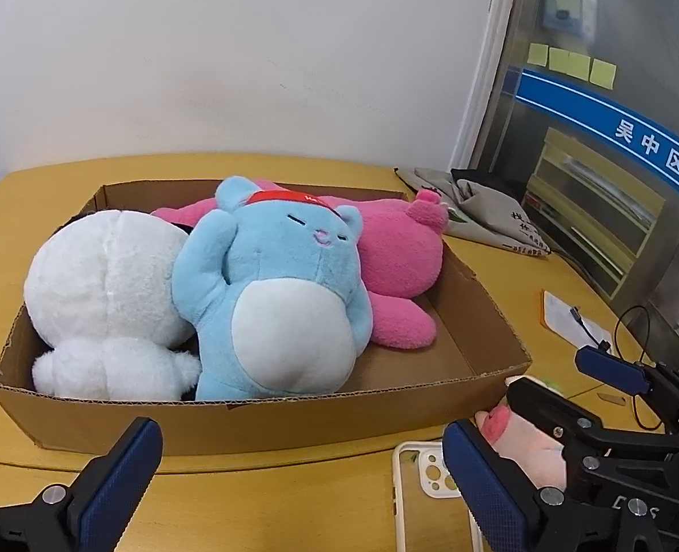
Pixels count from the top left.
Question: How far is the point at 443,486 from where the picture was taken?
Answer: The depth at the point at 443,486 is 9.9 inches.

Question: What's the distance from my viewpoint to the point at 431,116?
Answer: The picture puts the point at 431,116 at a depth of 36.8 inches.

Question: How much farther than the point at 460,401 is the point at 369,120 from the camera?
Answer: From the viewpoint, the point at 369,120 is farther than the point at 460,401 by approximately 24.3 inches.

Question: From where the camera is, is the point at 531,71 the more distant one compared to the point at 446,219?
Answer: yes

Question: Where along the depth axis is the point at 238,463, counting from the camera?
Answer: From the look of it, the point at 238,463 is 9.2 inches from the camera.

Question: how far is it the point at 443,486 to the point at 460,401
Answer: The vector from the point at 443,486 to the point at 460,401 has a length of 3.0 inches.

